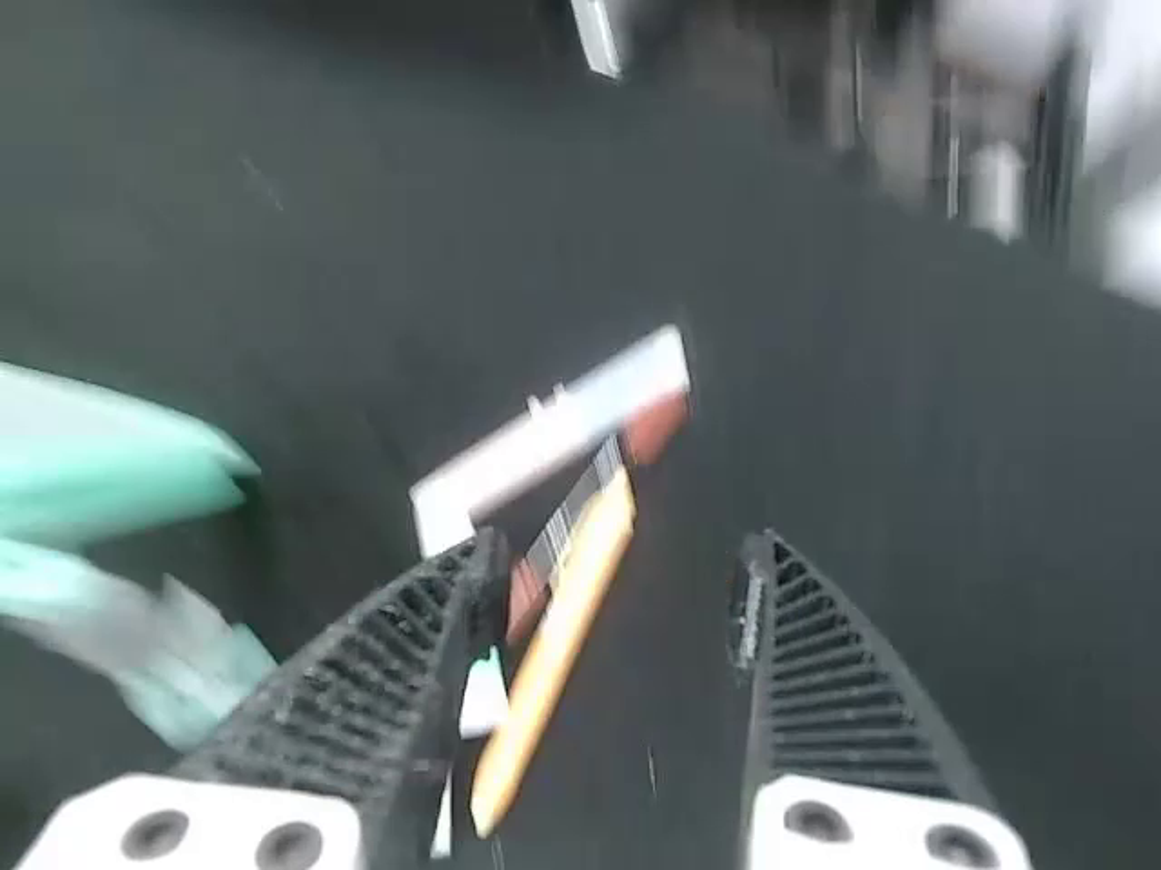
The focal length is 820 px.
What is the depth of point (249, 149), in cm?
39.5
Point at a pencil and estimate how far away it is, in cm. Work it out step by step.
Pixel: (606, 524)
Edges: (474, 822), (627, 477)
Size in the image = sqrt((627 - 474)**2 + (822 - 477)**2) = 377 px
True size ~ 14.6 cm
Distance from the camera = focal length * true size / size in the image = 820 * 14.6 / 377 = 31.8 cm
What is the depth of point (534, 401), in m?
0.365
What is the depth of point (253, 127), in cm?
40.0
